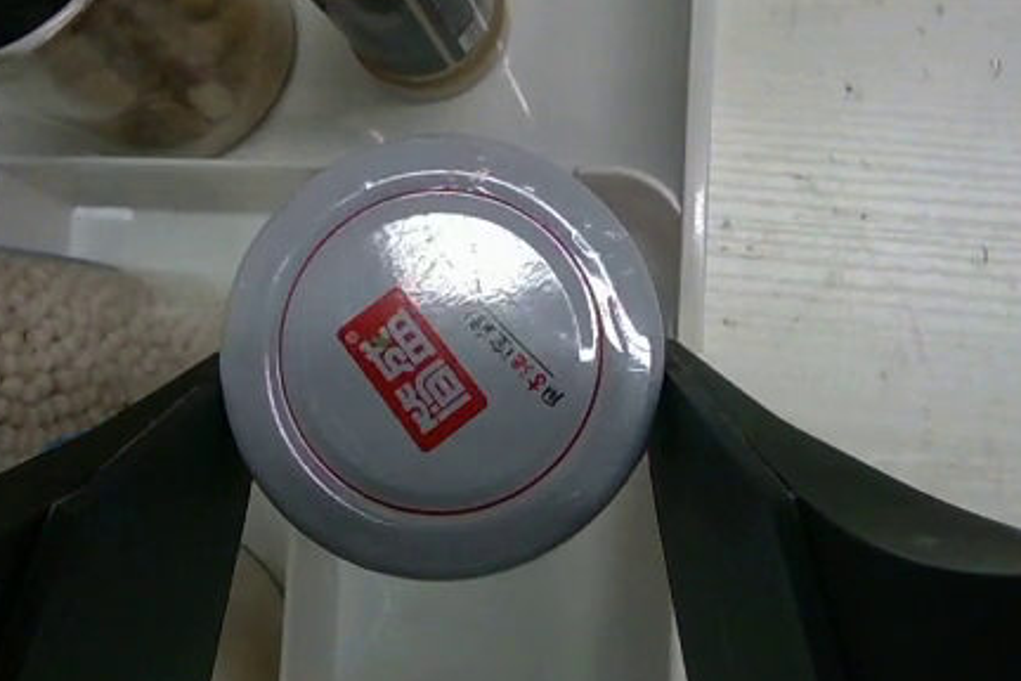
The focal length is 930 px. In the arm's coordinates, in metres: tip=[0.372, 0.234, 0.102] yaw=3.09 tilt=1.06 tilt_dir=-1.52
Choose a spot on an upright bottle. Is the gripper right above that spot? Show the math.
Upright bottle: pixel (433, 296)
Spot straight below the gripper: (450, 367)
Gap right in the picture ≈ 0.005 m
Gap up in the picture ≈ 0.007 m
Picture right, in the arm's axes = (cos(yaw), sin(yaw)) = (cos(3.09), sin(3.09)) = (-0.999, 0.052)
Picture up, in the arm's axes = (-sin(yaw), cos(yaw)) = (-0.052, -0.999)
Move = gap right × picture right + gap up × picture up = 0.005 × (-0.999, 0.052) + 0.007 × (-0.052, -0.999) = (-0.005, -0.007) m
Target = tip + move = (0.372, 0.234) + (-0.005, -0.007) = (0.367, 0.227) m
Length of the move = √((-0.005)² + (-0.007)²) = 0.009 m
Lined up (within 0.02 m)? 0.009 < 0.02, so yes
